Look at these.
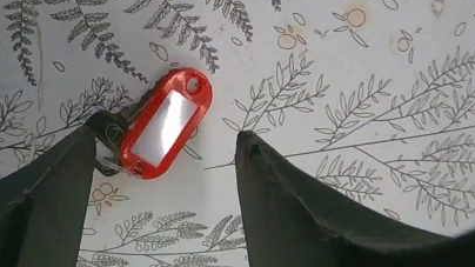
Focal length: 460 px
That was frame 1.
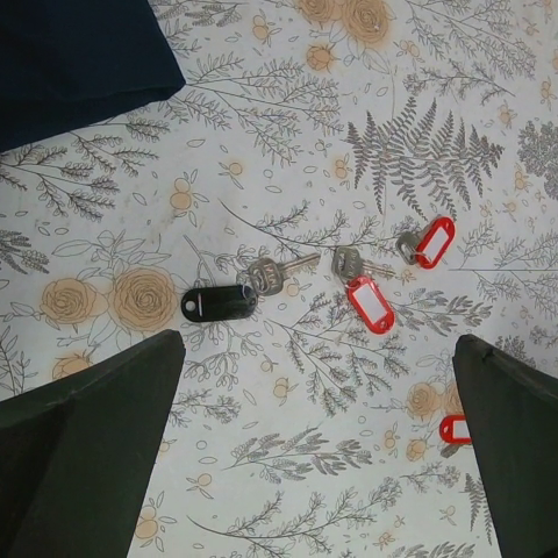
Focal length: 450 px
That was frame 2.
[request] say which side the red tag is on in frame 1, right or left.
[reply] left
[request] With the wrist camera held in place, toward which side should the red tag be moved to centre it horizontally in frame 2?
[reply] left
